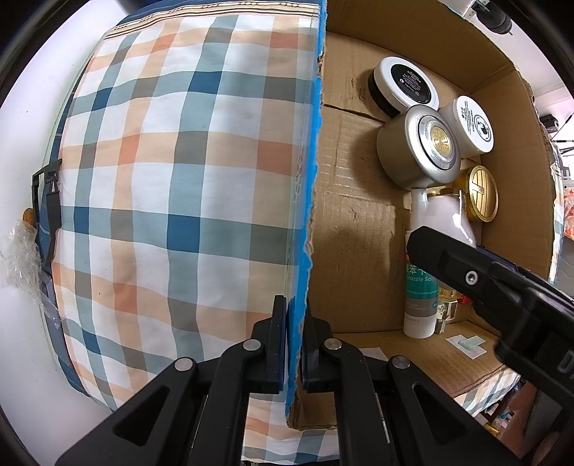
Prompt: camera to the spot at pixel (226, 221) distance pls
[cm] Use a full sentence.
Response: The spot at pixel (226, 221) is at a depth of 17.6 cm.

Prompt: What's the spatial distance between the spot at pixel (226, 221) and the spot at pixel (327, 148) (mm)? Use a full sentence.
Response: In the real scene, the spot at pixel (226, 221) and the spot at pixel (327, 148) are separated by 105 mm, point to point.

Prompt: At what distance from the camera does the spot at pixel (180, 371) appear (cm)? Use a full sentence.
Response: The spot at pixel (180, 371) lies at roughly 6.2 cm from the camera.

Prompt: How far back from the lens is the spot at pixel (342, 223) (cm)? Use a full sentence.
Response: Seen from the camera, the spot at pixel (342, 223) lies at a depth of 18.1 cm.

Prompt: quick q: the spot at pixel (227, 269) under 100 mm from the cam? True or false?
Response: false

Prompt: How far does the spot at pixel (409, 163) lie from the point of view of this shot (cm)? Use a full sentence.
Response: In this image, the depth of the spot at pixel (409, 163) is roughly 14.1 cm.

